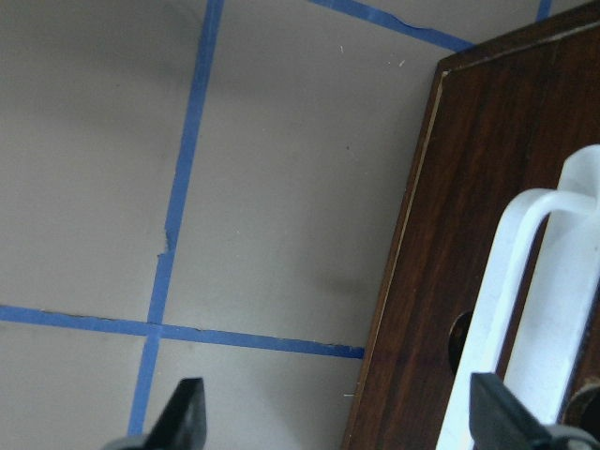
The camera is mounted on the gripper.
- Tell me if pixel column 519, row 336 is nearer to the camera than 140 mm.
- No.
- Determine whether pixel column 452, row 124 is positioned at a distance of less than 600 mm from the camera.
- Yes.
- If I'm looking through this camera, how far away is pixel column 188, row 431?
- 125 mm.
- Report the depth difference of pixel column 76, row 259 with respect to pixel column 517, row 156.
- 54 mm.
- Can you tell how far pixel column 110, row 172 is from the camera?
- 276 mm.
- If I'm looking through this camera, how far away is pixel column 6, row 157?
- 261 mm.
